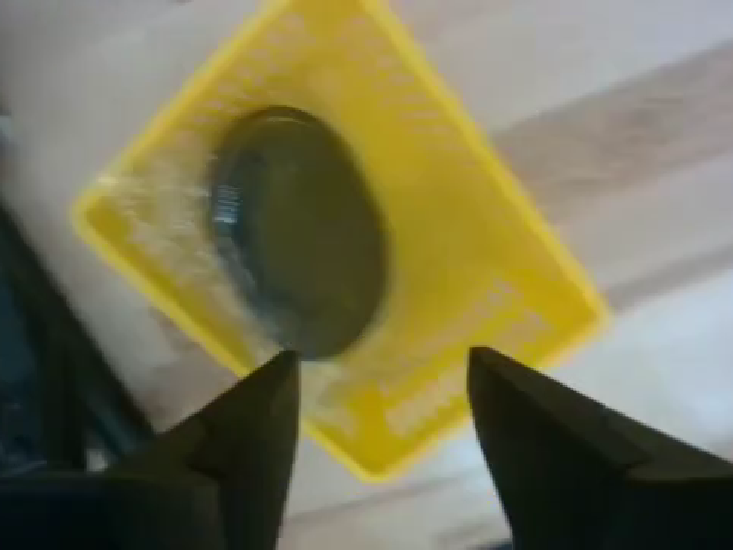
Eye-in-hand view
distance camera to point (x=701, y=25): 0.197 meters.
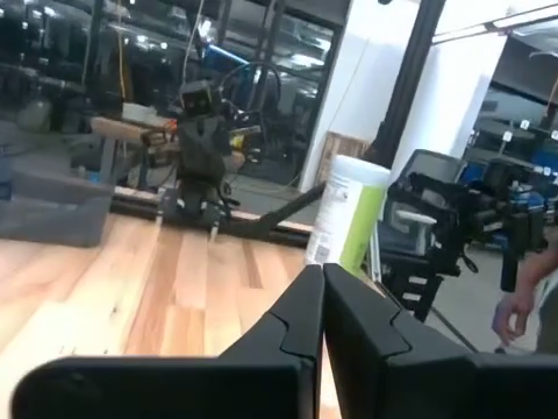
distance camera to point (x=38, y=30): 3.539 meters.
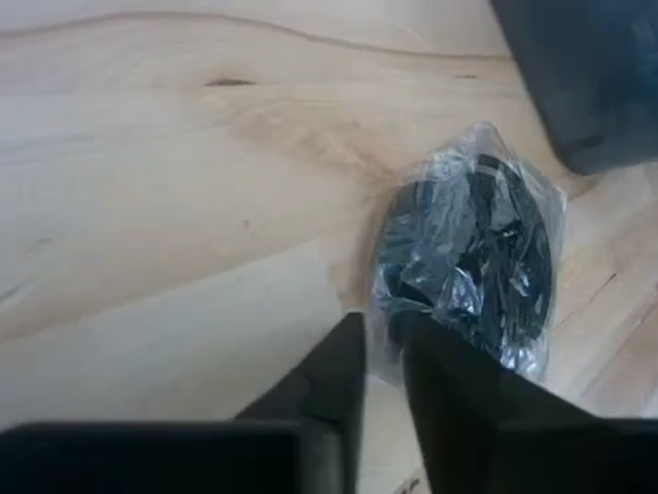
distance camera to point (x=33, y=349): 0.070 meters.
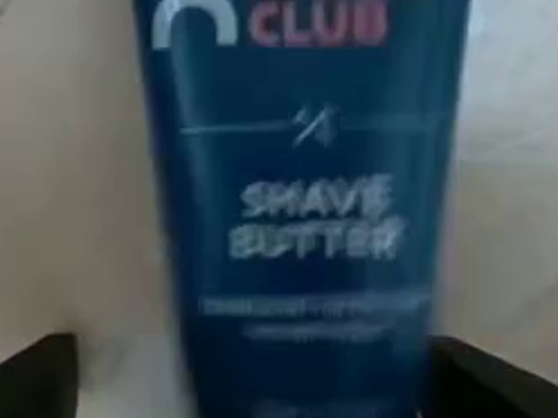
distance camera to point (x=282, y=82): 0.084 meters.
